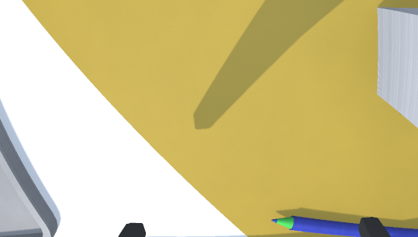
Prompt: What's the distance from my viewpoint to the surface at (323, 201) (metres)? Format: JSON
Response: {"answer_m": 0.151}

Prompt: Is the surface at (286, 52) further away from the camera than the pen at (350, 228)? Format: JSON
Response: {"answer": false}

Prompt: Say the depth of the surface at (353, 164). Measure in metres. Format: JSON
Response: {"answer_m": 0.140}

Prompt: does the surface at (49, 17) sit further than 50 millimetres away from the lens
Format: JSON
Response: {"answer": true}

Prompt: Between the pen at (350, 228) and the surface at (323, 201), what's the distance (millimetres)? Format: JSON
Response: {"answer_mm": 27}

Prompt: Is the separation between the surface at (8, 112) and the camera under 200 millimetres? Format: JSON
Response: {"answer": true}

